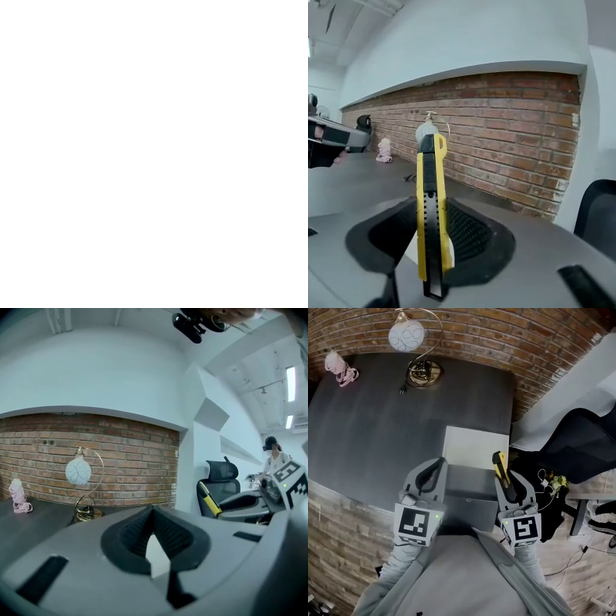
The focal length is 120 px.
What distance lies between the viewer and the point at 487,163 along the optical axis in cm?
67.8

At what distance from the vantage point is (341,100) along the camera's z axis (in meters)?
2.122

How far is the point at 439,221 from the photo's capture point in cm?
10.2

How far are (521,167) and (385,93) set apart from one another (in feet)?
5.097

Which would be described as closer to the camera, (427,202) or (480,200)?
(427,202)

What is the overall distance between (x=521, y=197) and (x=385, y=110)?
1.530 meters

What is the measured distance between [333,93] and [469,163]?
15.987 feet

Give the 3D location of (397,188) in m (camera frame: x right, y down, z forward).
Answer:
(-0.301, 0.175, 0.509)

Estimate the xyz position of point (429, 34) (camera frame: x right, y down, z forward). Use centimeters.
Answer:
(-19.8, -89.7, 61.2)

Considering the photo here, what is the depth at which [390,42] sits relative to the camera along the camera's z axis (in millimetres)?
846

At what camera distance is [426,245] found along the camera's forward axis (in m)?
0.092

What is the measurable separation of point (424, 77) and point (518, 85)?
1.962 ft

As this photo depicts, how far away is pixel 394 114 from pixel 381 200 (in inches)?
38.70

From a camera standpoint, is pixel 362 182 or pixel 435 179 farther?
pixel 362 182

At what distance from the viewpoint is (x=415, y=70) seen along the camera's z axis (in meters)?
0.698

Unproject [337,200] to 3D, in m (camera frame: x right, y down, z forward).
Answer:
(-0.442, 0.193, 0.277)

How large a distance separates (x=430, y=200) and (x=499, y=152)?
1.935 feet

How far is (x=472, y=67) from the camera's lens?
0.533m

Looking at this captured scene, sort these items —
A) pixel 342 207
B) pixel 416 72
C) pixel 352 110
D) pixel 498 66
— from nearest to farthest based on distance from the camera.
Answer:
pixel 342 207 < pixel 498 66 < pixel 416 72 < pixel 352 110

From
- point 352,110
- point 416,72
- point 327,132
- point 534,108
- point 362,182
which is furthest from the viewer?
point 352,110

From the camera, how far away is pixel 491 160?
2.189 feet

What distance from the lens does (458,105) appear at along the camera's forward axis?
28.71 inches

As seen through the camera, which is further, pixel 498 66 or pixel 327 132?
pixel 498 66
